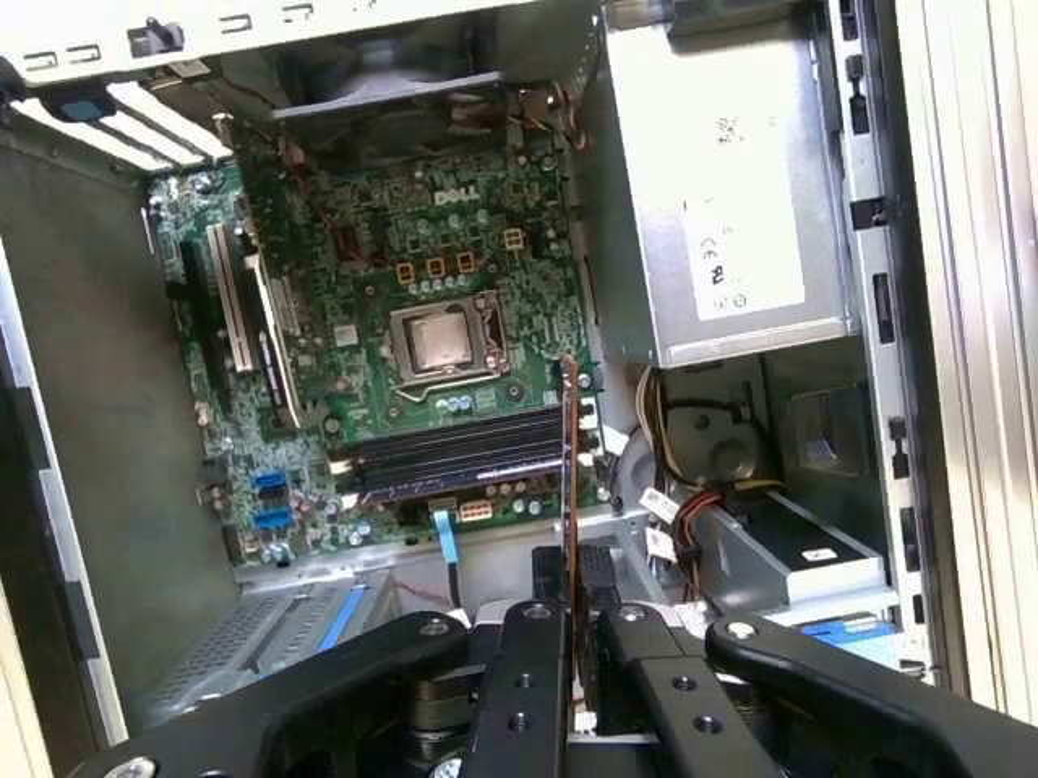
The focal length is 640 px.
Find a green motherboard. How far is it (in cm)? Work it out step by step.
Position in the image: (419, 284)
Opposite edges: (185, 359), (581, 290)
Span in the image = sqrt((581 - 185)^2 + (359 - 290)^2) = 402 px
Physical span ≈ 24.5 cm
Depth = focal length * physical span / span in the image = 640 * 24.5 / 402 = 39.0 cm
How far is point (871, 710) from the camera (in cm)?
8.8
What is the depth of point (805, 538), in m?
0.29
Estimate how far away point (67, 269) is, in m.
0.30
